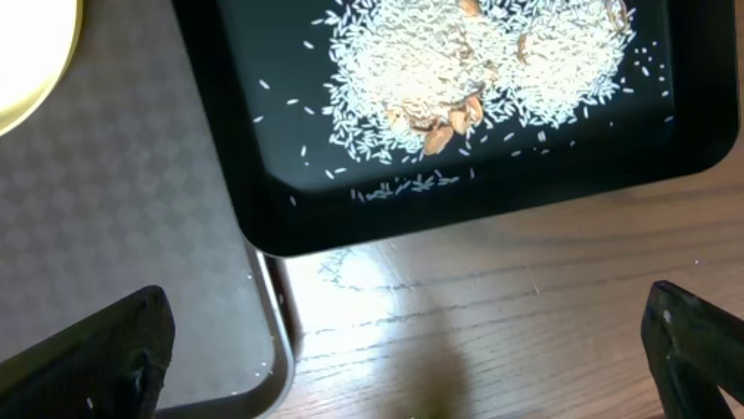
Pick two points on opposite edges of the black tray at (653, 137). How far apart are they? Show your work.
Real size ≈ 28.3 cm
Opposite edges: (196, 74), (734, 50)
Apparent size = √((734 − 196)² + (74 − 50)²) = 539 px
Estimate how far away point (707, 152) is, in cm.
26.5
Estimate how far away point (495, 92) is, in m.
0.28
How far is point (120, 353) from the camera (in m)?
0.08
